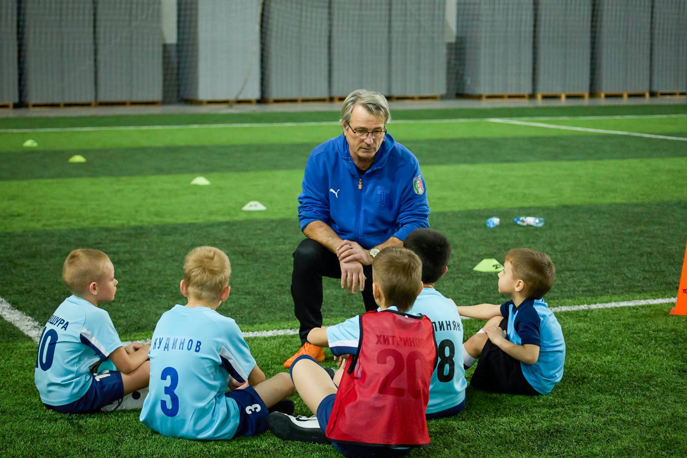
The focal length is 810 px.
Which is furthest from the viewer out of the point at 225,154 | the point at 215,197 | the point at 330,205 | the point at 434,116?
the point at 434,116

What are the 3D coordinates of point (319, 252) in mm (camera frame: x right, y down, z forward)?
(-140, 133, 4652)

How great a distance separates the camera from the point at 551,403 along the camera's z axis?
3.90 meters

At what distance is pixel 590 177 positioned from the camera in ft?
36.3

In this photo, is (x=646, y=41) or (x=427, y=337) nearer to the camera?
(x=427, y=337)

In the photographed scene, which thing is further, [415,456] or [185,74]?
[185,74]

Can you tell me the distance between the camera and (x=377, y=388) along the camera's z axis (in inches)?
121

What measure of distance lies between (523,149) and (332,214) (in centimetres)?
1011

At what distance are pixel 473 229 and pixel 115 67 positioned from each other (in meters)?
16.8

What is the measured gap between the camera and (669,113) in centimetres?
2075

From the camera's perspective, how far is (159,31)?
73.2 ft

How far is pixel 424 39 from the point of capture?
24.7 m

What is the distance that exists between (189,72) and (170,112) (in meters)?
2.69

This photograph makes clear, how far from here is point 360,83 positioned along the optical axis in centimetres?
2460

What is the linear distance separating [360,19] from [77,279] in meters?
21.6

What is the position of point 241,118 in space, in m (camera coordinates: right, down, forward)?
(-2.49, -2.69, 19.84)

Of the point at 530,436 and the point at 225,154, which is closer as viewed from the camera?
the point at 530,436

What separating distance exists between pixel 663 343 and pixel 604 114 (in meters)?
17.0

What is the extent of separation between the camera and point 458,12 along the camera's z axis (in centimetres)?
2560

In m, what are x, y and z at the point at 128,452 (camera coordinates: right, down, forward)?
(-0.88, 0.92, 3.33)

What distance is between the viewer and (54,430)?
3560 millimetres

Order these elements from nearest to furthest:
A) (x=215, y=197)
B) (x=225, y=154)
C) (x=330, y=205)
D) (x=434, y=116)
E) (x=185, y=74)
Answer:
(x=330, y=205), (x=215, y=197), (x=225, y=154), (x=434, y=116), (x=185, y=74)

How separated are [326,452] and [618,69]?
82.3 ft
